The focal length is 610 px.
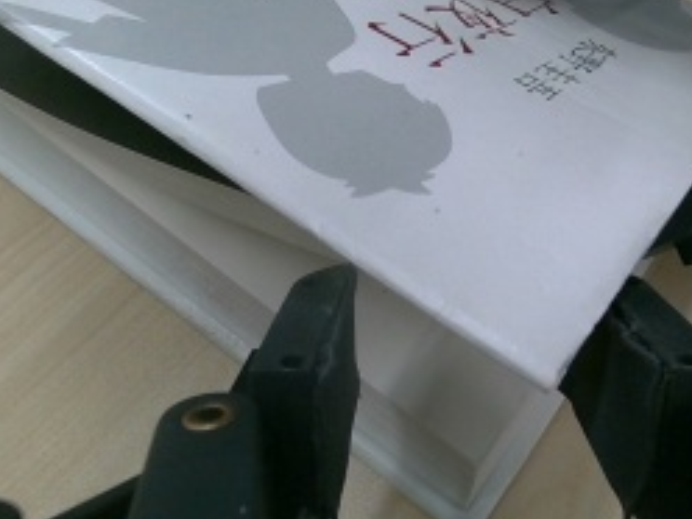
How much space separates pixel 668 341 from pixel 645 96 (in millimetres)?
58

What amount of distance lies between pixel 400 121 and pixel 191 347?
0.101 metres

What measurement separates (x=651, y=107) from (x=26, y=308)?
0.165 metres

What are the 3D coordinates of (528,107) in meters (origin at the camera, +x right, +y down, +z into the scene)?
(0.030, -0.024, 0.095)

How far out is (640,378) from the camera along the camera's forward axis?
6.8cm

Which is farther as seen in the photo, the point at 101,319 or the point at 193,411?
the point at 101,319

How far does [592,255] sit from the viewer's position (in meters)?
0.074

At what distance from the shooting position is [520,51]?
10.9cm

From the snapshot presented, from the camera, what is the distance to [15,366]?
167mm

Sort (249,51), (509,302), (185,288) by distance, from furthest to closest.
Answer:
(185,288)
(249,51)
(509,302)

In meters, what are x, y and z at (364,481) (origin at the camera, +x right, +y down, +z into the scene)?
(0.005, 0.053, 0.143)

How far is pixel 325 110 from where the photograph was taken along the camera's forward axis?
87mm

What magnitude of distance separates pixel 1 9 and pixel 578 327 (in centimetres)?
9.4

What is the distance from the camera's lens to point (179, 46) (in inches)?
3.67

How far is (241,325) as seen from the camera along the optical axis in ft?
0.517

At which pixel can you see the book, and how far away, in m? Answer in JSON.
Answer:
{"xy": [417, 202], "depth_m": 0.077}

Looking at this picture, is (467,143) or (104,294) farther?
(104,294)

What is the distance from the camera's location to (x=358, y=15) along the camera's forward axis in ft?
0.348
